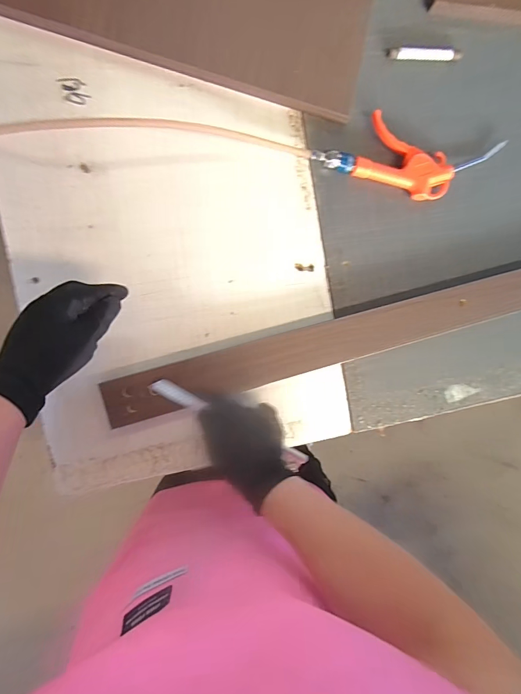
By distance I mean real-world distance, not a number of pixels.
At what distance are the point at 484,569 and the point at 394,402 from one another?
1.159 meters

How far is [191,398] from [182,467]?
3.85 inches

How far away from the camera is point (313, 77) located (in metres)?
0.468

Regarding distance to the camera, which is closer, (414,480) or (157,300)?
(157,300)

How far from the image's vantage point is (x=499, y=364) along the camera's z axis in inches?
21.26

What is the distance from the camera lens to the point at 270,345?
0.485 metres

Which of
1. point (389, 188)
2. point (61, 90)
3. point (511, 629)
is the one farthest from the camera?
point (511, 629)

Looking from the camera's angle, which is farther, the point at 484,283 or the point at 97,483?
the point at 484,283

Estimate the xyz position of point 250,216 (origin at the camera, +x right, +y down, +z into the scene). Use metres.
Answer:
(-0.013, -0.173, 0.477)

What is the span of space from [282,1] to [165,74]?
0.555ft

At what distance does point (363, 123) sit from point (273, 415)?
0.410m

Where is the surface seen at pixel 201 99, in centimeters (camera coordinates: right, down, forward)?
(-7.6, -31.8, 46.2)

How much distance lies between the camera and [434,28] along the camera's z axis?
0.504 m

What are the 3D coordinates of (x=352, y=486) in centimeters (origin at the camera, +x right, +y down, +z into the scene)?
(30.6, 46.4, 119.8)

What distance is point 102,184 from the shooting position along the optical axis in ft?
1.486

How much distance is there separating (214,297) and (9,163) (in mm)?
284

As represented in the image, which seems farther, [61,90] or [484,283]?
[484,283]

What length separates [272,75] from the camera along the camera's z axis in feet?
1.522

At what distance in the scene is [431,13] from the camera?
19.68 inches

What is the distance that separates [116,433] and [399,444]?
106.5 centimetres

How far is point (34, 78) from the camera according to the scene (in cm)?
42.8

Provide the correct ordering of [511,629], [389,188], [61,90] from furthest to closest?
[511,629] > [389,188] > [61,90]

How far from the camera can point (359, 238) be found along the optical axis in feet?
1.660
